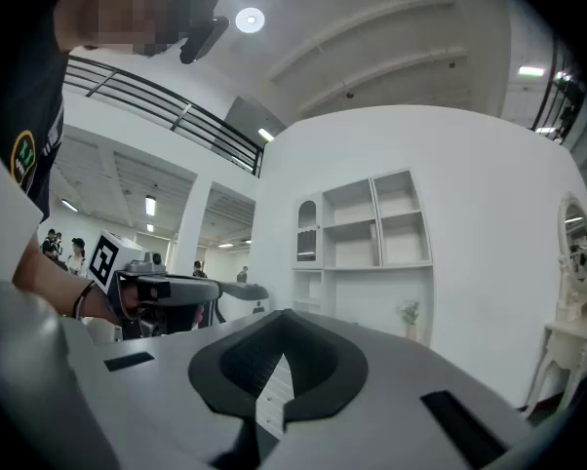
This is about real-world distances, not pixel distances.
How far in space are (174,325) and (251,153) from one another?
2.941 meters

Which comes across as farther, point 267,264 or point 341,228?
point 267,264

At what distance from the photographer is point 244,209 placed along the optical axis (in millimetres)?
2639

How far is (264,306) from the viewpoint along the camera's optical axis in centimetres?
132.2

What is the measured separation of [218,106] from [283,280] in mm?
3181

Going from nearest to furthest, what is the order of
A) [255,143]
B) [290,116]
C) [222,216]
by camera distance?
[255,143]
[222,216]
[290,116]

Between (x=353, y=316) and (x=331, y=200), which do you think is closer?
(x=353, y=316)

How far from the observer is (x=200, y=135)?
1710mm

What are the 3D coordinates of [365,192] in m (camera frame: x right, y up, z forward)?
(0.591, 0.350, 1.129)

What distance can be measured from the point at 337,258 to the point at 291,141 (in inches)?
75.55

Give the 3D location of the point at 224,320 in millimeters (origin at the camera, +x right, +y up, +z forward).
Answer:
(-568, -710, 1050)

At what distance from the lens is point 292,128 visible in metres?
2.216

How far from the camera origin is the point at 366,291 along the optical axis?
3.351 feet

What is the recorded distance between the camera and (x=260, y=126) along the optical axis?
3.389m

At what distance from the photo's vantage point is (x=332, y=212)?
131.3cm

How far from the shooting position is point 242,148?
236.8cm

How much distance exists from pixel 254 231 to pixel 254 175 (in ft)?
3.449

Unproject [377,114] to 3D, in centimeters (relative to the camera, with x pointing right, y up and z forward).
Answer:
(95.3, 135.1, 126.1)

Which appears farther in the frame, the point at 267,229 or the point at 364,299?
the point at 267,229

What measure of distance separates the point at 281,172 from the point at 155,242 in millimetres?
5032

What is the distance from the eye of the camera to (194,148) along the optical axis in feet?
4.900

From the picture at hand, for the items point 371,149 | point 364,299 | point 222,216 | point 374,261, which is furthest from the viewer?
point 222,216

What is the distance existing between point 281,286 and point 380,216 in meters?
1.145
